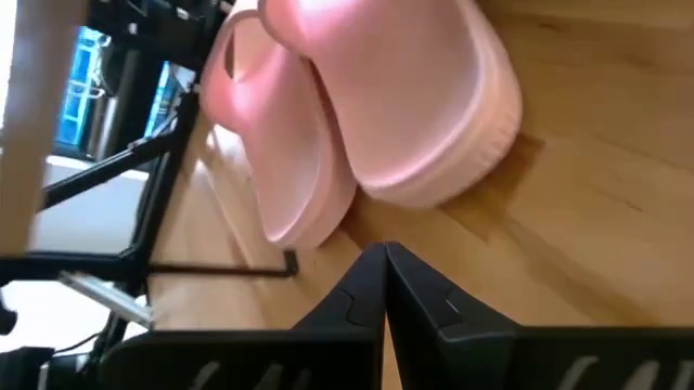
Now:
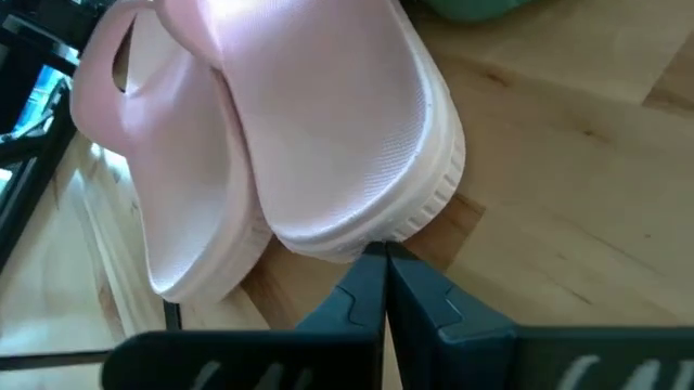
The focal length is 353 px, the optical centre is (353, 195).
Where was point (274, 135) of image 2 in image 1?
[361, 104]
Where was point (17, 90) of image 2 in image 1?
[146, 100]
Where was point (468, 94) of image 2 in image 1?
[527, 46]
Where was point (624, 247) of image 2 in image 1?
[670, 159]
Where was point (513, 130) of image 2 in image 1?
[568, 72]
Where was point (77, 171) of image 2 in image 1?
[199, 160]
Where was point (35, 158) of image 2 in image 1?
[168, 152]
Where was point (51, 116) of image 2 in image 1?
[175, 117]
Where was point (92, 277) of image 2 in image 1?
[223, 240]
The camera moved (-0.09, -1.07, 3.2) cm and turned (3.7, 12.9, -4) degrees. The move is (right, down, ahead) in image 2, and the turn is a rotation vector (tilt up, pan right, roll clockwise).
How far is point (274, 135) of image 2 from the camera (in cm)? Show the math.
In image 1: (361, 104)
Lens distortion: small
With the camera's turn undone = (361, 104) rotated by (-3.7, -12.9, 4) degrees = (287, 125)
Parallax in x = 287 − 274 = 13 px
Pixels from centre = 287 − 353 = -66 px
Depth = (focal length × move right − pixels from centre × move ahead) ÷ parallax = (353 × (-0.09) − (-66) × 3.2) ÷ 13 = (-31.77 − (-211.2)) ÷ 13 = 179.43 ÷ 13 = 13.8 cm
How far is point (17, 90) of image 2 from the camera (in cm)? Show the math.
In image 1: (146, 100)
Lens distortion: small
With the camera's turn undone = (146, 100) rotated by (-3.7, -12.9, 4) degrees = (34, 90)
Parallax in x = 34 − 17 = 17 px
Pixels from centre = 34 − 353 = -319 px
Depth = (focal length × move right − pixels from centre × move ahead) ÷ parallax = (353 × (-0.09) − (-319) × 3.2) ÷ 17 = (-31.77 − (-1020.8)) ÷ 17 = 989.03 ÷ 17 = 58.2 cm
